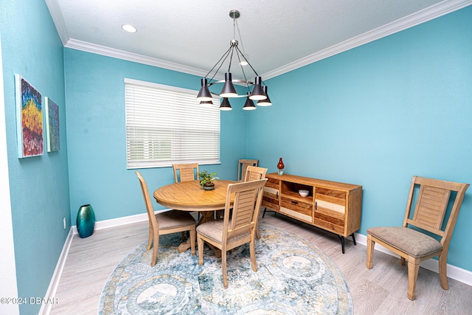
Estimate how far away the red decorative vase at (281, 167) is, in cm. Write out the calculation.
Endpoints: (280, 157), (280, 175)
True size ~ 32.8 cm
Apparent size = 175 - 157 = 18 px
Focal length ~ 200 px
Depth = focal length * true size / apparent size = 200 * 32.8 / 18 = 364.4 cm
